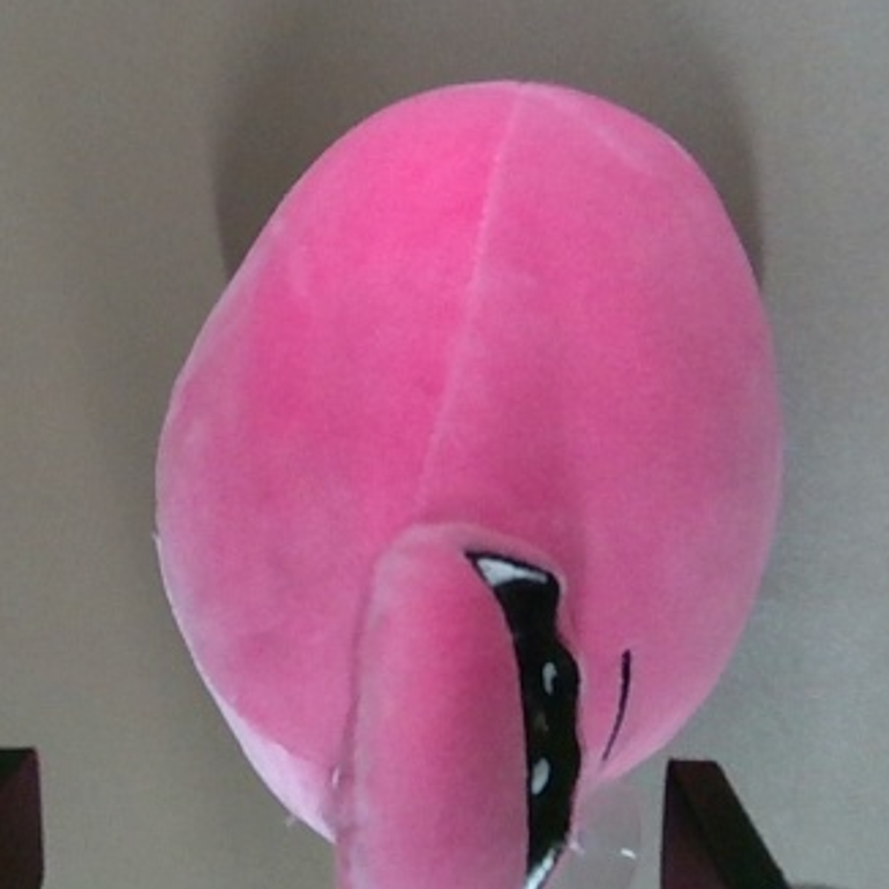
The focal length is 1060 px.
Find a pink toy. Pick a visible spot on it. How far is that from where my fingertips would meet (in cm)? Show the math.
Where the fingertips would meet: at (353, 823), depth ≈ 16.4 cm
Pink toy: at (470, 459), depth ≈ 16.3 cm
Ahead = object depth − fingertip depth = 16.3 − 16.4 = -0.1 cm
Right of the fingertips ≈ 1.8 cm
Down from the fingertips ≈ -5.7 cm
Distance = √(ahead² + right² + down²) = √((-0.1)² + 1.8² + (-5.7)²) = 6.0 cm
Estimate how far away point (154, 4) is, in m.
0.277
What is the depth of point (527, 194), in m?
0.192
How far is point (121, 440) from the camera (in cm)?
34.4
